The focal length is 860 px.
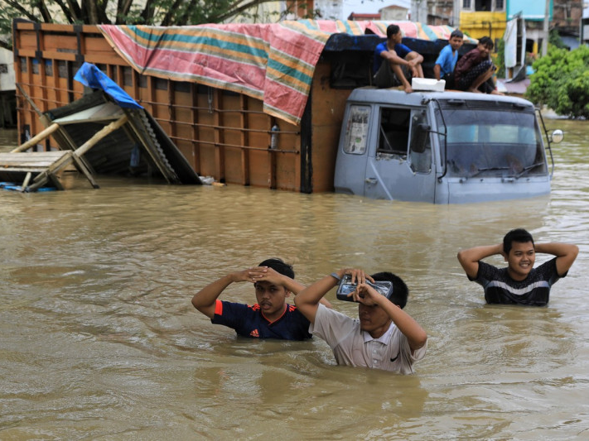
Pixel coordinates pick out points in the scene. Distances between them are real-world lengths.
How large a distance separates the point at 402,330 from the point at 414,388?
1.79 feet

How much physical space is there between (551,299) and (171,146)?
805cm

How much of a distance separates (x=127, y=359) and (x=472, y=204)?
679 cm

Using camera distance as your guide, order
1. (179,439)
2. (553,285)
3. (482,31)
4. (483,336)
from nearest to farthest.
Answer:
(179,439), (483,336), (553,285), (482,31)

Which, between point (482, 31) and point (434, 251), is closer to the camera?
point (434, 251)

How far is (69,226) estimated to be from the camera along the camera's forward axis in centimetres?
1037

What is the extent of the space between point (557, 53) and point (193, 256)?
27.3 metres

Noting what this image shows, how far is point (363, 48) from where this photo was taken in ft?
40.0

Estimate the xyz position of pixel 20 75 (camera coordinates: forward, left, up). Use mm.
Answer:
(18369, 5875, 3106)

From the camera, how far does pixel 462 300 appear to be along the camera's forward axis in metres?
6.98

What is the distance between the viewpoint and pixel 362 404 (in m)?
4.59

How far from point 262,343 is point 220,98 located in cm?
855

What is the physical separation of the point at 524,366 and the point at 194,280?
11.0 ft

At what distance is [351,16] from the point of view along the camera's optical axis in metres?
25.6

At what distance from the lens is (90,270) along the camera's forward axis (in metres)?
8.06

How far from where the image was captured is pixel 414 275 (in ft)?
25.8

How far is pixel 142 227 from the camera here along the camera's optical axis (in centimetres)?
1035

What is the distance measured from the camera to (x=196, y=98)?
46.2 ft

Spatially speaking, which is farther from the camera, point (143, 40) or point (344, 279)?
point (143, 40)

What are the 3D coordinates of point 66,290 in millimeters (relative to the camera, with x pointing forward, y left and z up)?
(7276, 1932, -597)

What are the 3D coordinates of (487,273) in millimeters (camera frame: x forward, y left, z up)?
(6474, -1450, -398)

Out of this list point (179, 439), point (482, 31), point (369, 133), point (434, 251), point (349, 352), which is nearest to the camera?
point (179, 439)

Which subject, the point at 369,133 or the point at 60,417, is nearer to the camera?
the point at 60,417
